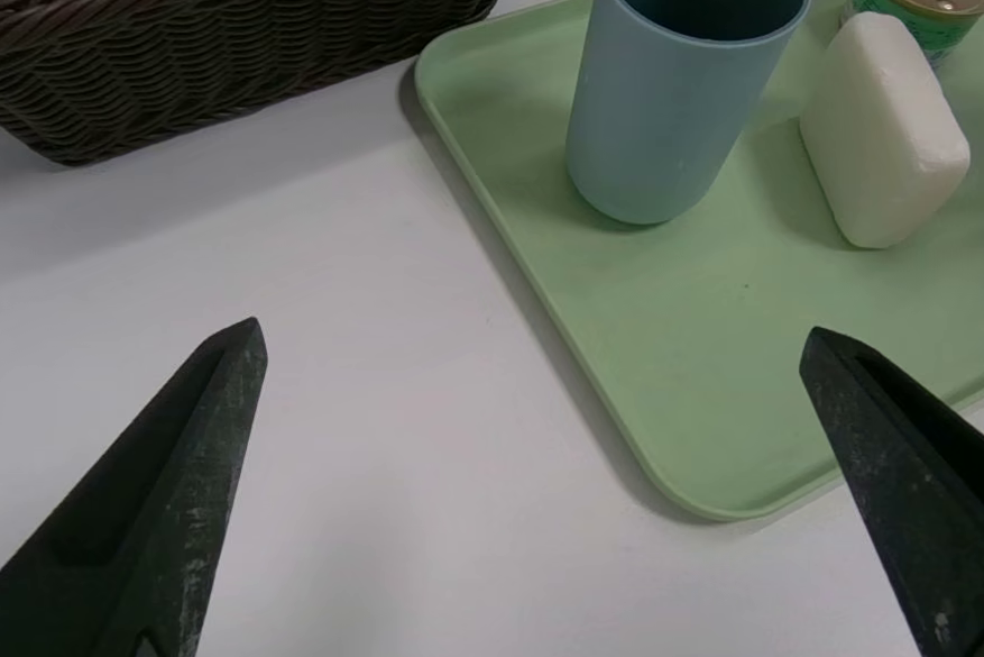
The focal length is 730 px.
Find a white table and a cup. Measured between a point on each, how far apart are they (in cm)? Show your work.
White table: at (386, 520), depth: about 26.1 cm
Cup: at (673, 94), depth: about 24.7 cm
Gap across the image: about 17.9 cm
Depth gap = 26.1 - 24.7 = 1.4 cm
Straight-line distance = sqrt(gap across the image^2 + depth gap^2) = sqrt(17.9^2 + 1.4^2) = 18.0 cm
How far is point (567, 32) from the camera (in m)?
0.376
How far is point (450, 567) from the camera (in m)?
0.255
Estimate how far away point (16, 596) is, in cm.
6.8
